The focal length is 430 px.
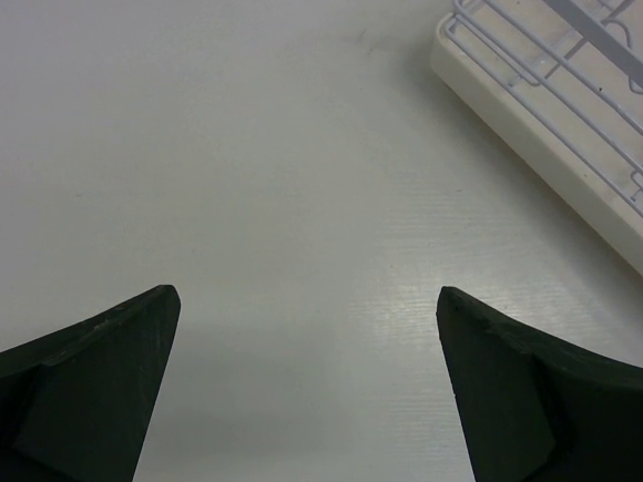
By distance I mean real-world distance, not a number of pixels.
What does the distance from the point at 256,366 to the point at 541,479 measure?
0.235 m

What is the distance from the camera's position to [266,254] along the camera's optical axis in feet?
1.022

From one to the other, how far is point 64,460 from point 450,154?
309mm

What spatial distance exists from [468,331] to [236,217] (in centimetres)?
22.9

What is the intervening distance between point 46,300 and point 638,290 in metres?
0.424

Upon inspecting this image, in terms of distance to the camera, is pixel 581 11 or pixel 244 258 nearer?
pixel 581 11

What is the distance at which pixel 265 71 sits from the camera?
34.5cm

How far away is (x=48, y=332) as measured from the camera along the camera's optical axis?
29.7 cm

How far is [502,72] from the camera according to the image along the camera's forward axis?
1.052ft

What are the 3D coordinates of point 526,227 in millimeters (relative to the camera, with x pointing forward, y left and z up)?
(319, -152, 10)

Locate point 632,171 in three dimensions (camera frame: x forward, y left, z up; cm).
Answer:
(30.1, -21.8, 4.9)

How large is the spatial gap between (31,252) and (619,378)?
1.155 feet

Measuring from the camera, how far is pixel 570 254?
31.5 cm

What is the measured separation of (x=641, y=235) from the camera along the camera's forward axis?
27.5cm

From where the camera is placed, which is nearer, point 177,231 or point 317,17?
point 177,231

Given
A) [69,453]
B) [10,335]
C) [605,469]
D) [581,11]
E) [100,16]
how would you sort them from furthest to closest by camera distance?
[100,16] → [10,335] → [581,11] → [69,453] → [605,469]

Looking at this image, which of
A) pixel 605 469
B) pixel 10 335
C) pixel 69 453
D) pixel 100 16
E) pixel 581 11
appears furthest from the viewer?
pixel 100 16

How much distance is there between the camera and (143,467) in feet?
0.912

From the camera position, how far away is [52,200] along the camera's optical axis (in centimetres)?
31.8

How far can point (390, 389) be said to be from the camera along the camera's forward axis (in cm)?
29.2

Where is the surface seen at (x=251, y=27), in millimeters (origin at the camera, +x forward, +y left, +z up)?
(354, 57, 175)

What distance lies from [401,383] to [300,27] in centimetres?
28.8

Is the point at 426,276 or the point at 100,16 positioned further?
the point at 100,16
